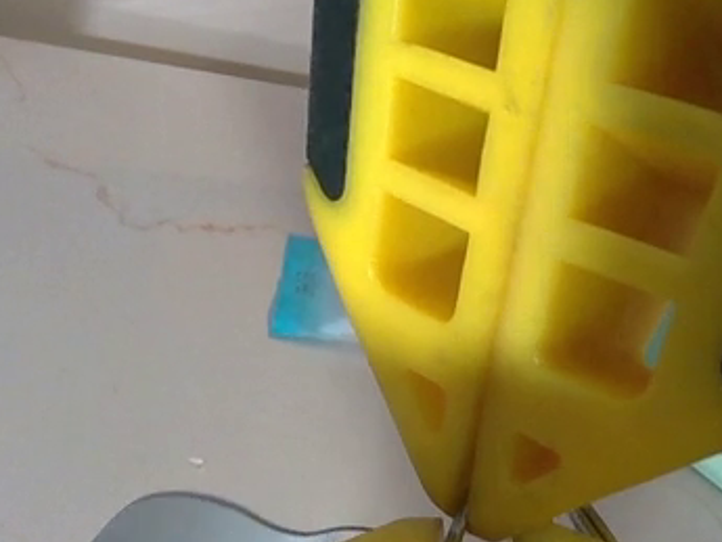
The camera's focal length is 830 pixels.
Could you estimate how far the point at (526, 333) is from the camera, in cm? Just the number.
6.8
Check whether the point at (28, 534) lies at a greater depth than the point at (344, 411).
No
Checking: how far is the point at (578, 327) from my camera right now, in cm? Just the number.
6.7
Report the depth value at the point at (283, 24). Answer in cm. Just the number.
66.9
The point at (283, 24) from the point at (164, 233), distance, in cm? Just the number.
28.7
